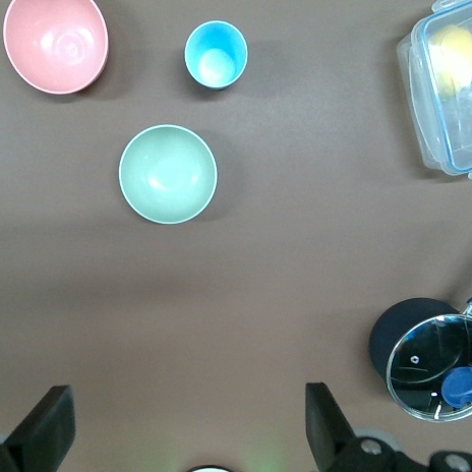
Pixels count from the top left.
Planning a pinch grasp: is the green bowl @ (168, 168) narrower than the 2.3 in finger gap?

No

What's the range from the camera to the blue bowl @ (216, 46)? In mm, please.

542 mm

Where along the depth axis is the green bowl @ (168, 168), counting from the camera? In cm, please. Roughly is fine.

59 cm

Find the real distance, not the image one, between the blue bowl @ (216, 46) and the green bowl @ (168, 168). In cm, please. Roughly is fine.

18 cm

